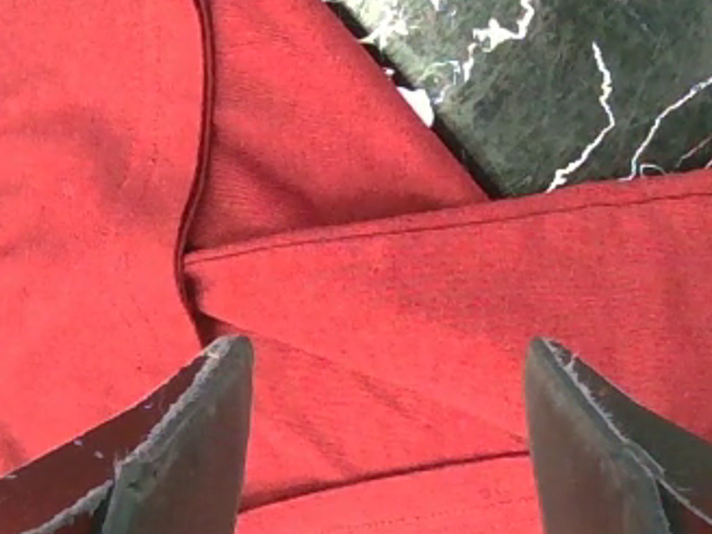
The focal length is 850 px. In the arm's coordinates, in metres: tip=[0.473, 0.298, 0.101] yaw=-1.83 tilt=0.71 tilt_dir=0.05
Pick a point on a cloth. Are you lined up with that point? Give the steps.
Cloth: pixel (35, 133)
Going straight down, the gripper lands at: (459, 268)
Gap right in the image ≈ -0.129 m
Gap up in the image ≈ 0.032 m
Image right, in the arm's axes = (cos(yaw), sin(yaw)) = (cos(-1.83), sin(-1.83)) = (-0.256, -0.967)
Image up, in the arm's axes = (-sin(yaw), cos(yaw)) = (0.967, -0.256)
Move = gap right × image right + gap up × image up = -0.129 × (-0.256, -0.967) + 0.032 × (0.967, -0.256) = (0.064, 0.117) m
New position = tip + move = (0.473, 0.298) + (0.064, 0.117) = (0.537, 0.415) m
Length of the move = √(0.064² + 0.117²) = 0.133 m
Lined up (within 0.02 m)? 0.133 ≥ 0.02, so no
